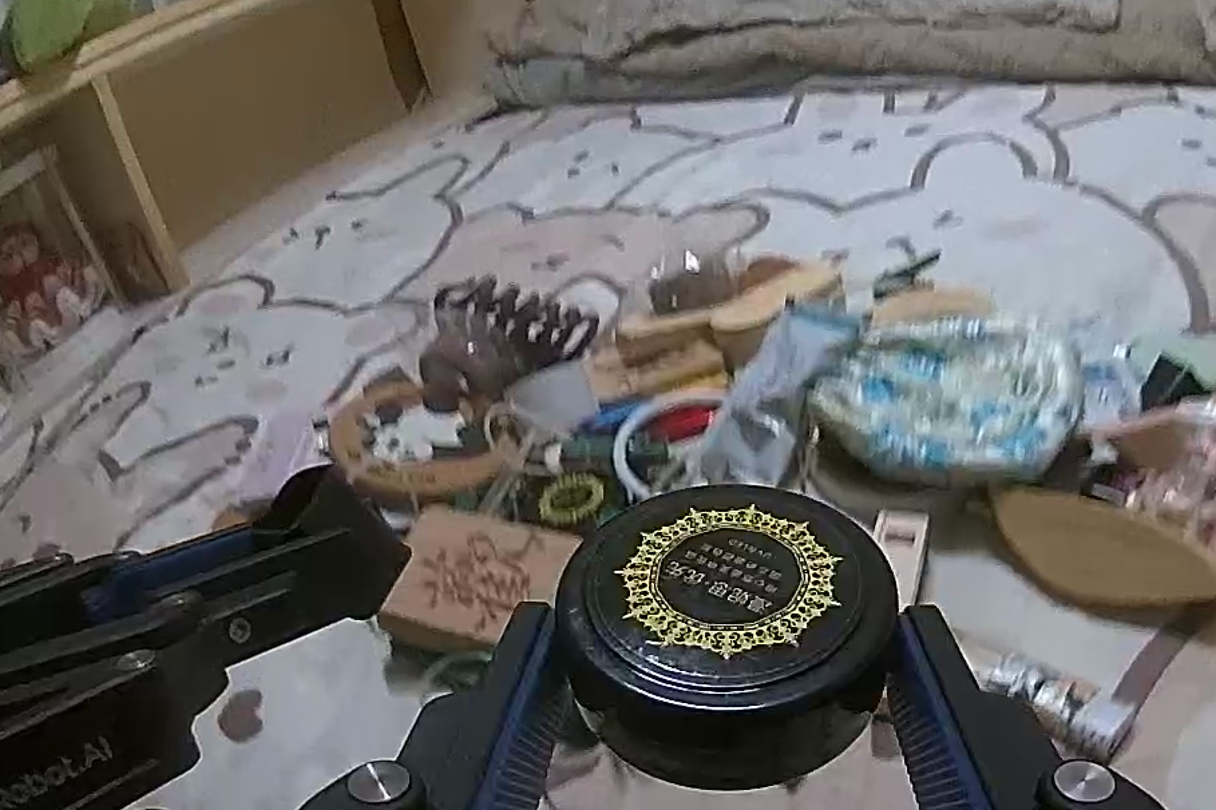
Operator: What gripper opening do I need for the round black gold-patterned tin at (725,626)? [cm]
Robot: 4.4 cm
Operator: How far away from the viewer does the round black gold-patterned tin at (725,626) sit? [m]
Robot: 0.106 m
